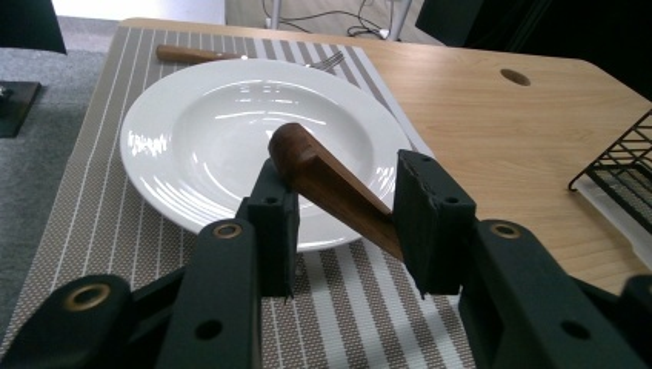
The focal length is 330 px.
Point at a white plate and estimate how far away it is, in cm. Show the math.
Pixel: (205, 119)
Endpoints: (123, 159), (394, 120)
Size in pixels = sqrt((394 - 123)^2 + (159 - 120)^2) = 274 px
Actual size: about 20.7 cm
Distance from the camera = focal length * actual size / size in pixels = 330 * 20.7 / 274 = 24.9 cm
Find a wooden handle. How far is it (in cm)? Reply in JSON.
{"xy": [311, 169], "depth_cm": 8.9}
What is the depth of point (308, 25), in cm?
212.2
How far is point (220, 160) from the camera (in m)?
0.253
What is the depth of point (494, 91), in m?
0.464
